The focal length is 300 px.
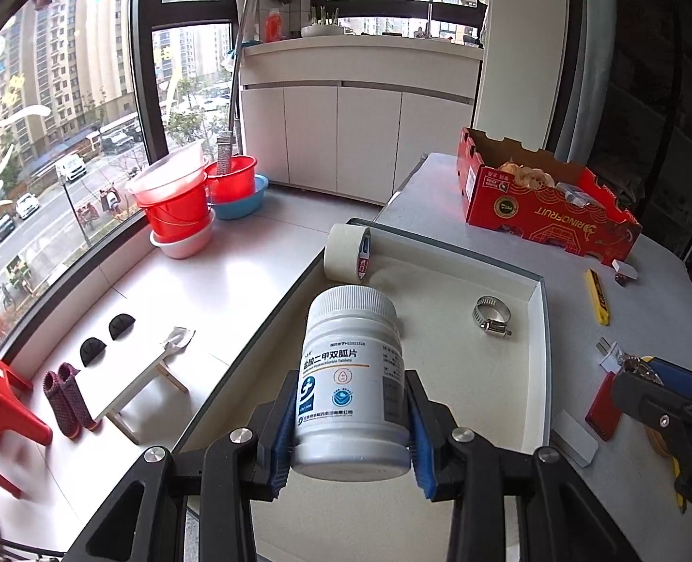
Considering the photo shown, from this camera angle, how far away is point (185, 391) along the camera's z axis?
0.731m

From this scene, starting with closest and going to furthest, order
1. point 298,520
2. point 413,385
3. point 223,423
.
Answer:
point 413,385 < point 298,520 < point 223,423

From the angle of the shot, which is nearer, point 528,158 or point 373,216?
point 528,158

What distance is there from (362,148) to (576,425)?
1.287 metres

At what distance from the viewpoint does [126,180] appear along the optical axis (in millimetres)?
1056

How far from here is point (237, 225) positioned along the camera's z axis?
53.32 inches

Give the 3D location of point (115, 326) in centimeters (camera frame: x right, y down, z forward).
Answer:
(-62.2, 10.7, 61.8)

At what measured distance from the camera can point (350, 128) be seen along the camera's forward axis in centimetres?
119.2

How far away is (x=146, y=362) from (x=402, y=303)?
2.125ft

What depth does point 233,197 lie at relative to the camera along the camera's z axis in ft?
4.364

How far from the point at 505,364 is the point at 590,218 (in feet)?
0.903

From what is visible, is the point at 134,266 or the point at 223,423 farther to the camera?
the point at 134,266

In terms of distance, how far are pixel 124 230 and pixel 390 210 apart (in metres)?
1.260

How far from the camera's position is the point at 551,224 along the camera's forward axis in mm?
333

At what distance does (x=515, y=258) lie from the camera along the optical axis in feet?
1.069

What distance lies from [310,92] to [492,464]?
4.677 ft

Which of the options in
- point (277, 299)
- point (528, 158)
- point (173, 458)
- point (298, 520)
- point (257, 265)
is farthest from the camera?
point (257, 265)

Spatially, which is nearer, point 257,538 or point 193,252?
point 257,538

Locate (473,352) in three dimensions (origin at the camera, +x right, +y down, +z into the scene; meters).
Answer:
(0.103, 0.057, 0.219)

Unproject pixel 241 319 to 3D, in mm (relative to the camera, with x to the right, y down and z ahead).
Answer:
(-347, 125, 942)

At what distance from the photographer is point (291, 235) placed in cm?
129.3

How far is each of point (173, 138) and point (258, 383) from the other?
1.504 meters

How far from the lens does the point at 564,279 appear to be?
0.992 ft
